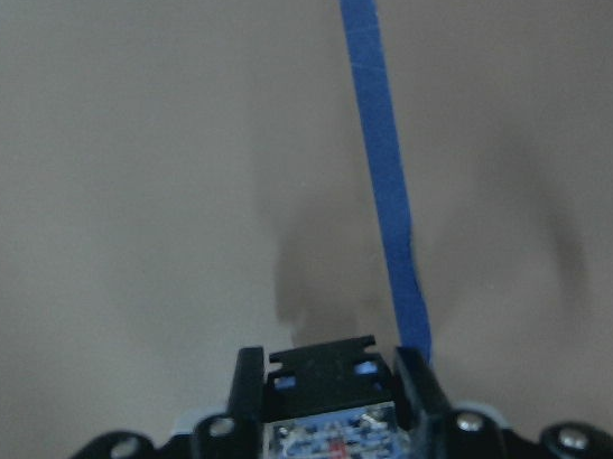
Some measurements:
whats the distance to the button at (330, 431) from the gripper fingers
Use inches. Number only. 1.0
